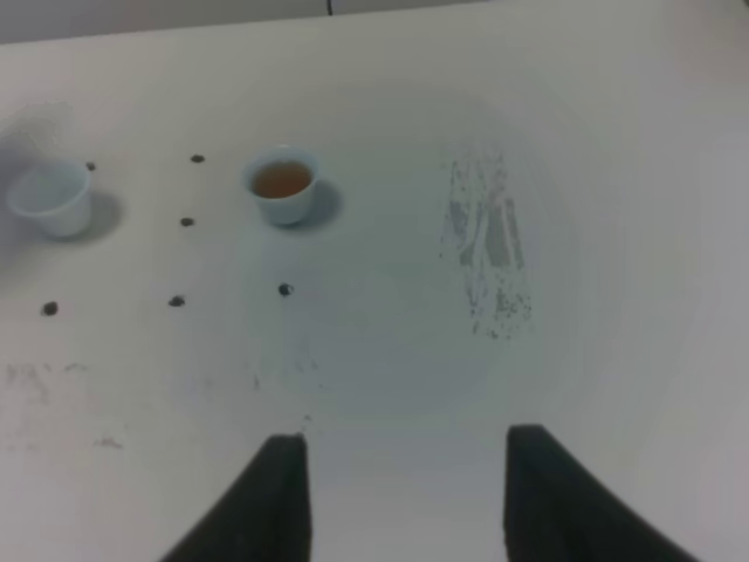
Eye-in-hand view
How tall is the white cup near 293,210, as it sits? 1.7 inches
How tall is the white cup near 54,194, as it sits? 1.8 inches
